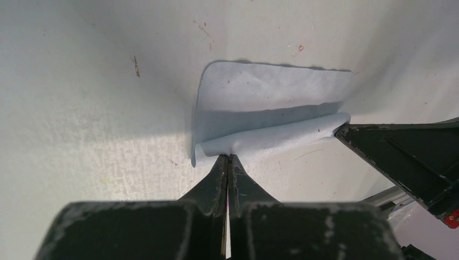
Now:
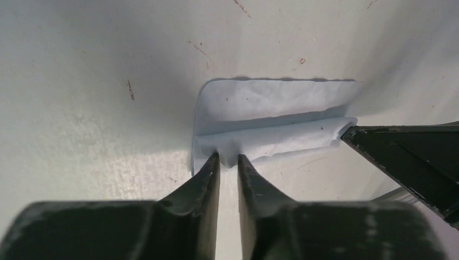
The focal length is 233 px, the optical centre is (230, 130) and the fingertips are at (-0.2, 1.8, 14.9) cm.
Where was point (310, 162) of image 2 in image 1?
[308, 153]
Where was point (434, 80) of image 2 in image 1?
[427, 76]
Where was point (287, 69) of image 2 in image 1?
[286, 55]
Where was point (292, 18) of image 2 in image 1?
[292, 4]
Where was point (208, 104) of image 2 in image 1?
[210, 85]
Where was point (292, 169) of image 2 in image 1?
[290, 159]
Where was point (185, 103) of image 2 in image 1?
[188, 83]
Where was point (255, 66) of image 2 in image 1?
[256, 50]
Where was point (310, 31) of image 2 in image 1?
[308, 18]
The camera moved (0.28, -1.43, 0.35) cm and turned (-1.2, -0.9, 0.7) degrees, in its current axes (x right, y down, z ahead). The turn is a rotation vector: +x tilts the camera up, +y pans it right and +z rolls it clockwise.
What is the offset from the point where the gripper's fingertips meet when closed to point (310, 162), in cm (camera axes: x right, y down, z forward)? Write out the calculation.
Match in image 1: (308, 153)
Lens distortion: small
Corrected for the turn = (308, 153) rotated by (1.2, 0.9, -0.7) degrees = (312, 147)
Parallax in y = 147 − 162 = -15 px
Pixels from centre = 147 − 130 = 17 px
Depth = (focal length × move down − pixels from centre × move ahead) / parallax = (233 × (-1.43) − 17 × 0.35) / (-15) = (-333.19 − 5.95) / (-15) = -339.14 / (-15) = 22.6 cm
Right of the camera = (x − centre x) × depth / focal length = (310 − 230) × 22.6 / 233 = 7.8 cm
Down from the camera = (y − centre y) × depth / focal length = (162 − 130) × 22.6 / 233 = 3.1 cm
From the fingertips = (right, down, depth) − fingertips = (7.8, 3.1, 22.6) − (-0.2, 1.8, 14.9) = (8.0, 1.3, 7.7) cm
Between the fingers? no
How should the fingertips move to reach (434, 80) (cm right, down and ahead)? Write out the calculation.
Match in image 1: (427, 76)
Lens distortion: small
Corrected for the turn = (427, 76) rotated by (1.2, 0.9, -0.7) degrees = (434, 68)
Parallax in y = 68 − 80 = -12 px
Pixels from centre = 68 − 130 = -62 px
Depth = (focal length × move down − pixels from centre × move ahead) / parallax = (233 × (-1.43) − (-62) × 0.35) / (-12) = (-333.19 − (-21.7)) / (-12) = -311.49 / (-12) = 26.0 cm
Right of the camera ≈ 23.1 cm
Down from the camera ≈ -5.7 cm
From the fingertips = (right, down, depth) − fingertips = (23.1, -5.7, 26.0) − (-0.2, 1.8, 14.9) = (23.3, -7.5, 11.1) cm
Between the fingers? no
